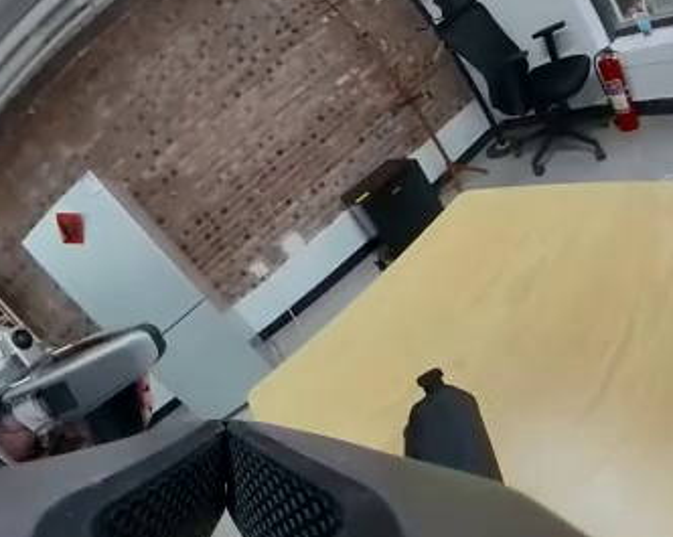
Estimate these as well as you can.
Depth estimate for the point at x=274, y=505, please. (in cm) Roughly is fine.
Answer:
around 8 cm
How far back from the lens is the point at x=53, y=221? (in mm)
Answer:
around 998 mm
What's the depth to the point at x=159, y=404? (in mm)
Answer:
around 1945 mm
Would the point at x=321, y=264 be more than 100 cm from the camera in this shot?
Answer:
yep
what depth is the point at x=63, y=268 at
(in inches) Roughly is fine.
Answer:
around 42 in
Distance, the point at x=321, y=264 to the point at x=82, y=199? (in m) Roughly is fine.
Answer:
around 1.61 m
